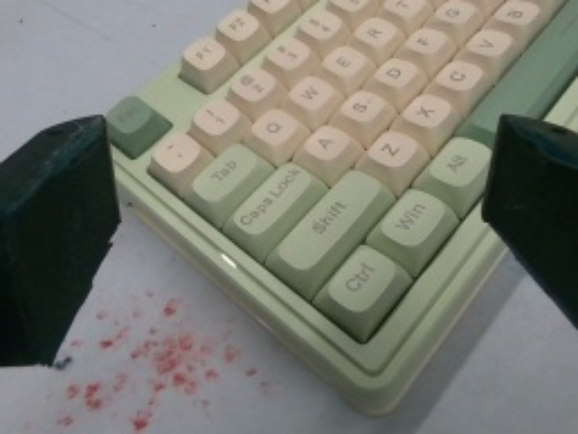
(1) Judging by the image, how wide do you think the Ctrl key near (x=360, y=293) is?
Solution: 22 millimetres
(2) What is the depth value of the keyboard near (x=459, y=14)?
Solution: 181 millimetres
